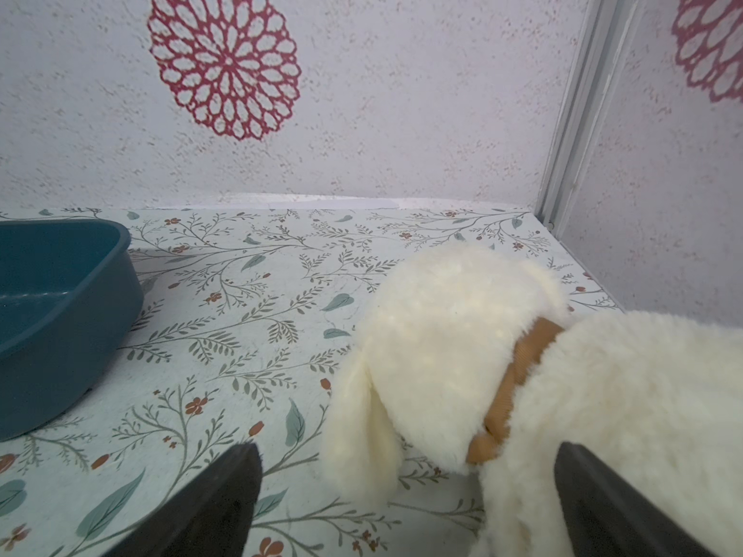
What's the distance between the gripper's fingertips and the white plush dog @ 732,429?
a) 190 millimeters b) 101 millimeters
b) 101 millimeters

